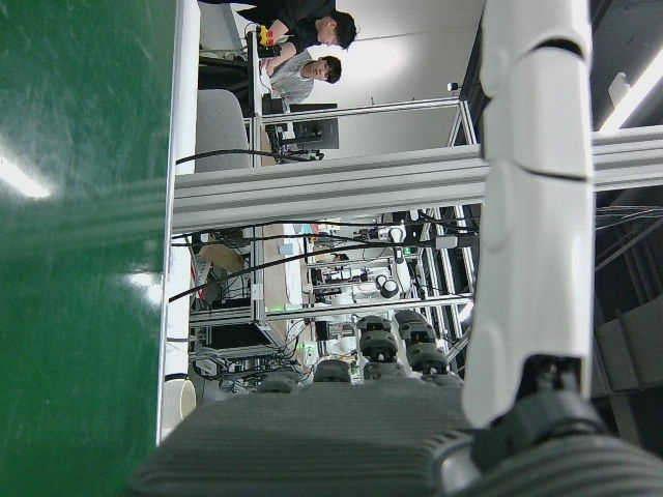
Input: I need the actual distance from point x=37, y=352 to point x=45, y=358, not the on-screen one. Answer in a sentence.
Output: Measured point to point, point x=37, y=352 and point x=45, y=358 are 6 millimeters apart.
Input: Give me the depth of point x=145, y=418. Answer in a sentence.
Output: The camera is separated from point x=145, y=418 by 298 millimeters.
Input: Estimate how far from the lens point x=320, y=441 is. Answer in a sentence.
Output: Point x=320, y=441 lies at roughly 79 millimeters from the camera.
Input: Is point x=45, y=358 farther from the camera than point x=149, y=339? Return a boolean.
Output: false
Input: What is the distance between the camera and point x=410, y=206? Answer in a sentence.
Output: Point x=410, y=206 sits 529 millimeters from the camera.
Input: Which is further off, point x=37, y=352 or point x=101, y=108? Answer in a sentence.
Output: Of point x=37, y=352 and point x=101, y=108, the one farther from the camera is point x=101, y=108.
